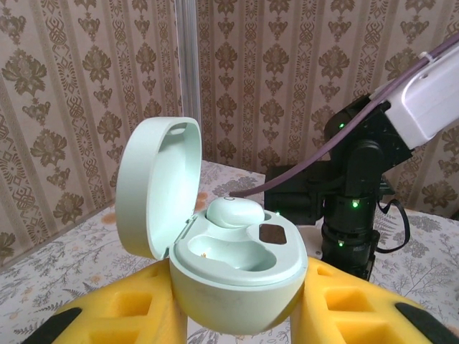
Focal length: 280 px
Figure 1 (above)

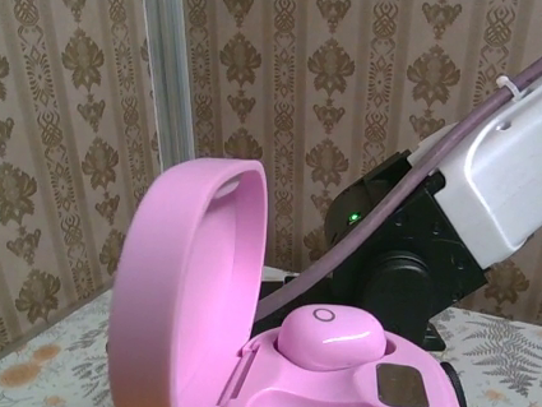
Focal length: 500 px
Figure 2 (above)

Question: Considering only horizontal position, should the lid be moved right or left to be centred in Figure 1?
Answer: right

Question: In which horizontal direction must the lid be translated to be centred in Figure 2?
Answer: right

